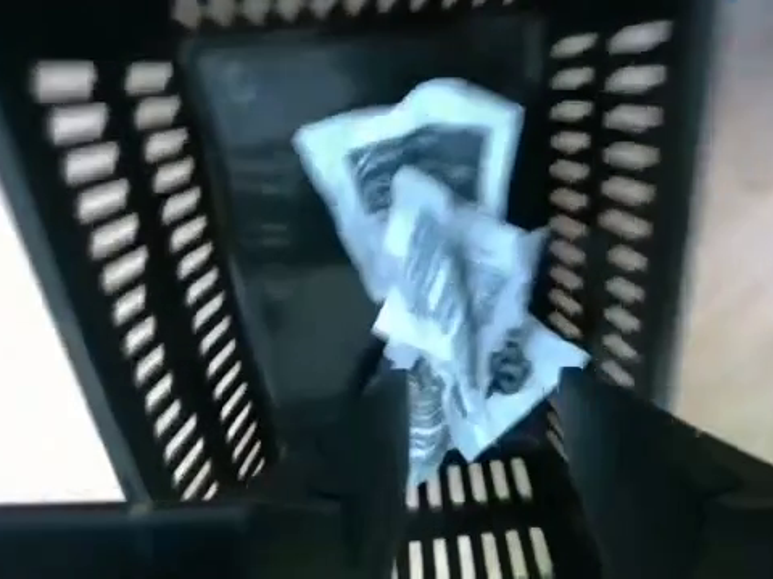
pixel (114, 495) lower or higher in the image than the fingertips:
lower
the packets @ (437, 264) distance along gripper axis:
17 millimetres
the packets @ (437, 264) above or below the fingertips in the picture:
above
